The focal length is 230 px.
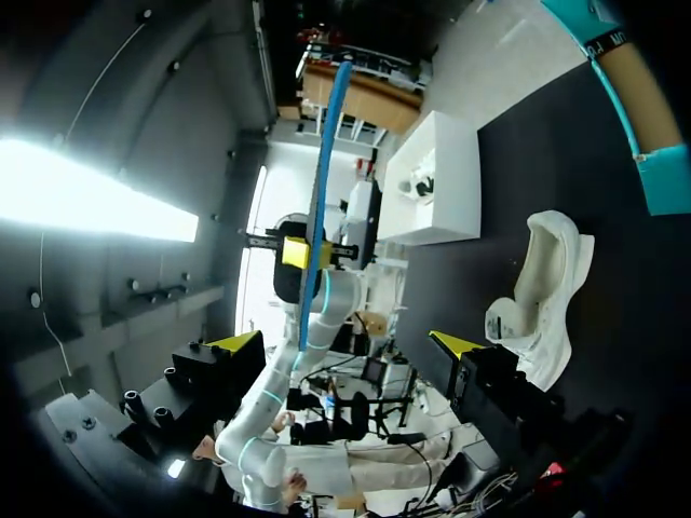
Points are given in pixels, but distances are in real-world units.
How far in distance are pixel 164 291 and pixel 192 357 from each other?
3818 mm

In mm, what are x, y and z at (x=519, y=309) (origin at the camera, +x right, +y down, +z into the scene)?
(228, 72, 230)

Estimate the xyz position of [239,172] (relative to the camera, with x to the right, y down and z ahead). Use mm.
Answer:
(-2362, -1806, 4439)

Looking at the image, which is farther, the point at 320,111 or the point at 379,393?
the point at 320,111

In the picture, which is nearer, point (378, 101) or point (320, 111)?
point (378, 101)

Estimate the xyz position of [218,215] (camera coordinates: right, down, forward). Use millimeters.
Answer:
(-2777, -841, 4393)

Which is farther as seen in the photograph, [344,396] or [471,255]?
[344,396]

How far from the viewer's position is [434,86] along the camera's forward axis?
7.345ft

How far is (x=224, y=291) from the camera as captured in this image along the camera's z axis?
447.9 centimetres

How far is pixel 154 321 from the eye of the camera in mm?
2037

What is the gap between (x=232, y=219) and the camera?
4.47m

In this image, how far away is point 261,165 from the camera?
450.5cm

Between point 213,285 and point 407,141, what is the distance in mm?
4785

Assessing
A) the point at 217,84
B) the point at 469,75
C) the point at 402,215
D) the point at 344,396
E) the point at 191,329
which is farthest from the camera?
the point at 191,329

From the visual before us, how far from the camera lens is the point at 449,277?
565 millimetres

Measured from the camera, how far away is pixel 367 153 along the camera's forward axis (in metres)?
4.78

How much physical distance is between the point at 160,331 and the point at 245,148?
4.13 meters

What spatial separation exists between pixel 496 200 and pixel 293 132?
16.610ft

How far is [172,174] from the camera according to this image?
2474 millimetres

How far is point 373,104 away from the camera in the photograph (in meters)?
2.81

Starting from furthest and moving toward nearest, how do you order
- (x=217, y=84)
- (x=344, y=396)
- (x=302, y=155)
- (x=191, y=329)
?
(x=302, y=155), (x=191, y=329), (x=217, y=84), (x=344, y=396)

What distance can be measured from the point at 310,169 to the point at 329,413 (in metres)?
4.42

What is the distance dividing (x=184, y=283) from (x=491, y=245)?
14.385ft
